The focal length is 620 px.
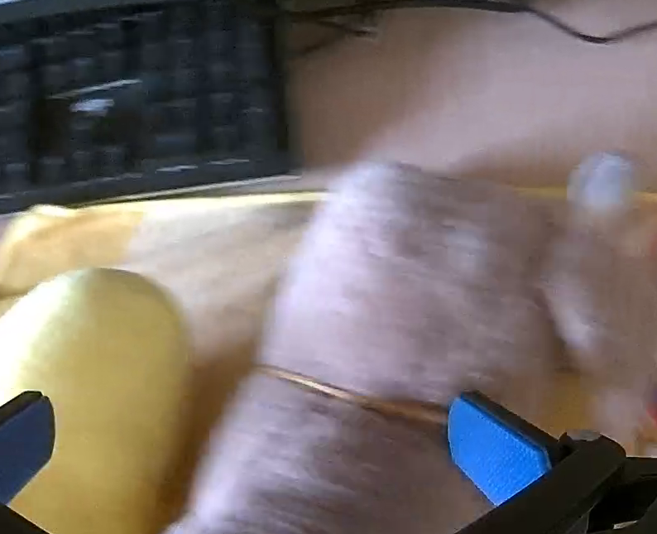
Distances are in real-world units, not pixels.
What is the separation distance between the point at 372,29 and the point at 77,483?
30.1cm

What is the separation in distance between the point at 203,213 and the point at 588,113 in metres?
0.221

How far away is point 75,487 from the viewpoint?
195 mm

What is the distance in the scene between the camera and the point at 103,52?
315 millimetres

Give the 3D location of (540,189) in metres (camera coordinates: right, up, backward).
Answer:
(0.110, 0.039, -0.305)

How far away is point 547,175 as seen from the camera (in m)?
0.309

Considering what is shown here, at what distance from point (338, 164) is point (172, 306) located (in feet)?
0.441

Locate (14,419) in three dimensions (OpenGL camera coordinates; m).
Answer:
(-0.060, -0.030, -0.105)

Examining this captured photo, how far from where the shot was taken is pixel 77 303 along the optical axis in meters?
0.202

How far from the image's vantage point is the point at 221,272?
301 millimetres

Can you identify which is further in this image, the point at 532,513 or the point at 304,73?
the point at 304,73

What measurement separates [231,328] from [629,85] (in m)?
0.266

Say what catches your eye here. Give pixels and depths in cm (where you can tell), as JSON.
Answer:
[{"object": "brown teddy bear", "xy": [398, 295]}, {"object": "yellow plush", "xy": [91, 371], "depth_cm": 20.1}, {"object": "black keyboard", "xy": [35, 114], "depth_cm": 31.7}]

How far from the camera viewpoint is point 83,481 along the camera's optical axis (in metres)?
0.198

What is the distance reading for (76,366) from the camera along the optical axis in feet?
0.648

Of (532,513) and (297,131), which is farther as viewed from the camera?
(297,131)

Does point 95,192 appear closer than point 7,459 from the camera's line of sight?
No

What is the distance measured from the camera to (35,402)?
11.4cm
